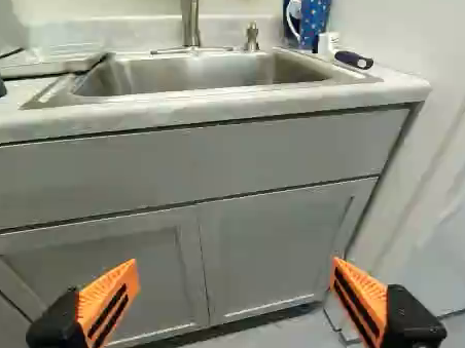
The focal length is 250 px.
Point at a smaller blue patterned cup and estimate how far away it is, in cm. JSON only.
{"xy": [316, 3], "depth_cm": 70.3}
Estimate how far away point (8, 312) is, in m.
0.551
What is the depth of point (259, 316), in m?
1.006
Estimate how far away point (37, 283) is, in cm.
53.1
